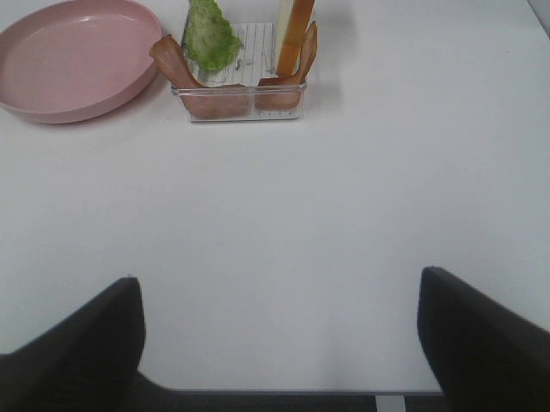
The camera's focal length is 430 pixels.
(1) What planar move lines the claw up with the cheese slice at pixel (285,47), no forward motion?
Solution: Correction is 1.8cm to the right and 5.2cm up.
(2) Distance from the jaw tips to the cheese slice at pixel (285,47) along the approach axis?
Solution: Around 35.5cm forward.
